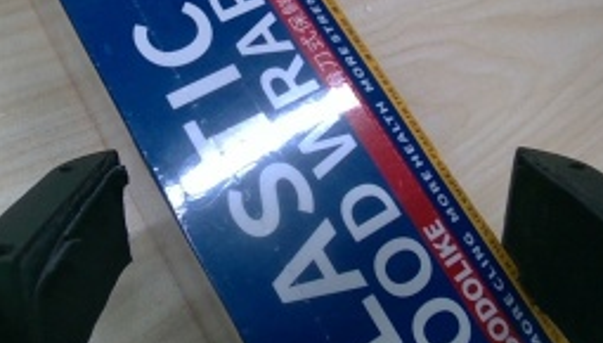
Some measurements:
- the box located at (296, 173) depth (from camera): 87 mm
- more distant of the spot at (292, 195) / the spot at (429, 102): The spot at (429, 102)
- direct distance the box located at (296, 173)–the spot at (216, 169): 14 mm
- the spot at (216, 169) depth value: 84 mm
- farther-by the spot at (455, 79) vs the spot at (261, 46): 80 mm
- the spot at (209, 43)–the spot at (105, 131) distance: 57 mm
